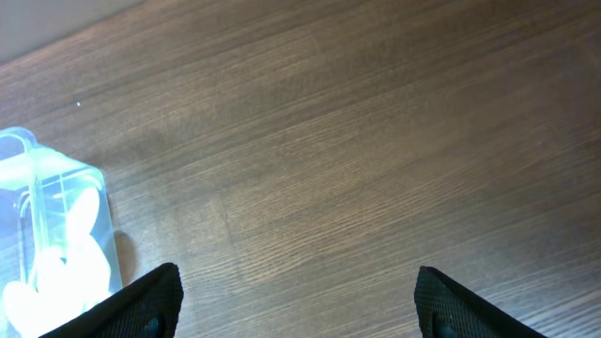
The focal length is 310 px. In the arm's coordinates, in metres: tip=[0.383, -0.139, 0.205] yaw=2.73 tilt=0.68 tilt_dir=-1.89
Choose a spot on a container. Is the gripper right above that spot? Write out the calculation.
Container: pixel (59, 267)
Going straight down, the gripper lands at: (314, 256)
Gap right in the picture ~ -0.265 m
Gap up in the picture ~ -0.014 m
Picture right, in the arm's axes = (cos(yaw), sin(yaw)) = (cos(2.73), sin(2.73)) = (-0.916, 0.400)
Picture up, in the arm's axes = (-sin(yaw), cos(yaw)) = (-0.400, -0.916)
Move = gap right * picture right + gap up * picture up = -0.265 * (-0.916, 0.400) + (-0.014) * (-0.400, -0.916) = (0.248, -0.093) m
Target = tip + move = (0.383, -0.139) + (0.248, -0.093) = (0.631, -0.232) m
Distance to move = sqrt(0.248**2 + (-0.093)**2) = 0.265 m
Lined up (within 0.02 m)? 0.265 >= 0.02, so no
